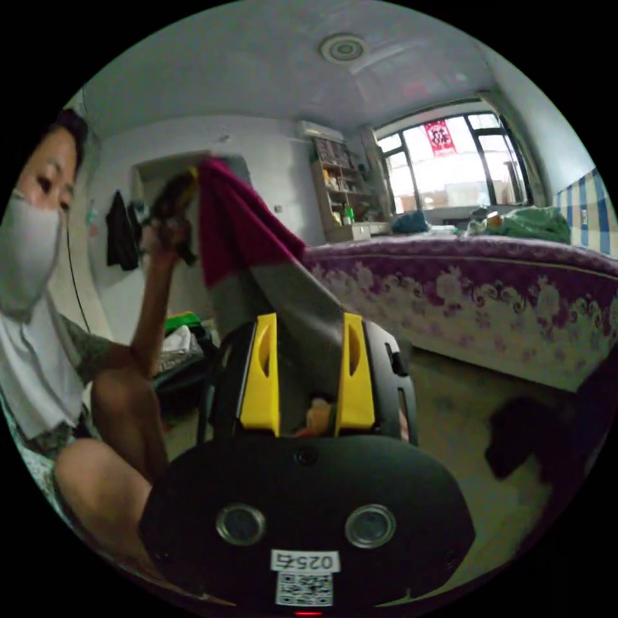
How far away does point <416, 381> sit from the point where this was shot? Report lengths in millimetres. 748 millimetres
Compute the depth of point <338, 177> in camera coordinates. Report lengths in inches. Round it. 104 inches
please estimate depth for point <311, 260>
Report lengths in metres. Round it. 1.17 metres
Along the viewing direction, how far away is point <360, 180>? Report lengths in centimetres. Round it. 288 centimetres
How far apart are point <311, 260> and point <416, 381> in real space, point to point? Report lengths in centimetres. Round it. 94 centimetres
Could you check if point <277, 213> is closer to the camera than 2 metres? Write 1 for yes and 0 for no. 0
